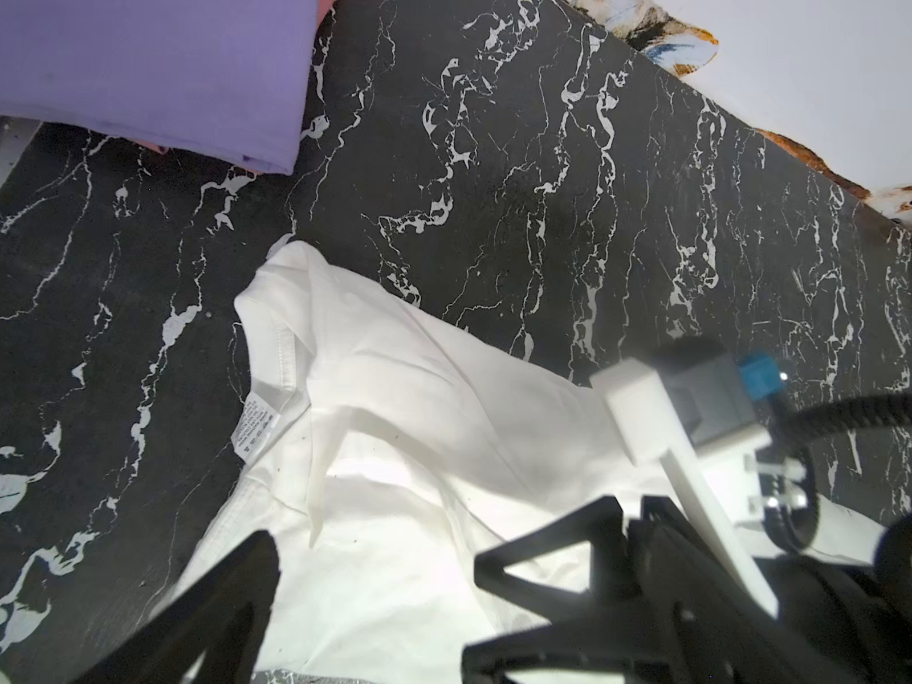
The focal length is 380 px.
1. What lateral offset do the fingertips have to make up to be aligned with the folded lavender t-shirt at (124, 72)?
left 189 mm
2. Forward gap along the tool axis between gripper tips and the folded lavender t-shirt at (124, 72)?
approximately 189 mm
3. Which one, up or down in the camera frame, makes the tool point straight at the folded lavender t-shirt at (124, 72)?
up
